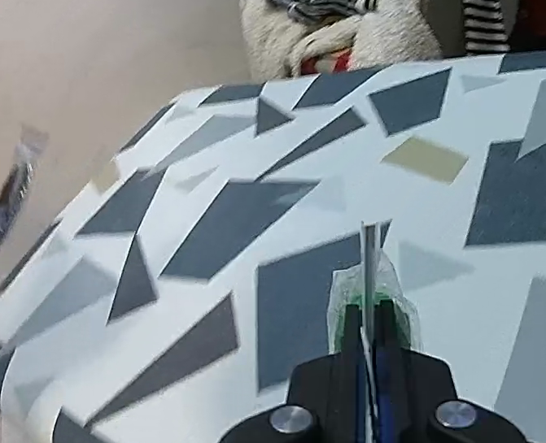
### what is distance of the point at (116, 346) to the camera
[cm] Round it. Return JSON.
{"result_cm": 40}

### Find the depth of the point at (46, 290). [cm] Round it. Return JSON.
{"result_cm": 52}

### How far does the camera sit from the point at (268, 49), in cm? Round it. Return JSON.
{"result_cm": 106}

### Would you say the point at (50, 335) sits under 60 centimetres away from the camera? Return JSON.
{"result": true}

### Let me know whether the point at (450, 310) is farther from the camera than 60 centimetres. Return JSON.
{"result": false}

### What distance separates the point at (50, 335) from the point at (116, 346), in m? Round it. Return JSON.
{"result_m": 0.10}

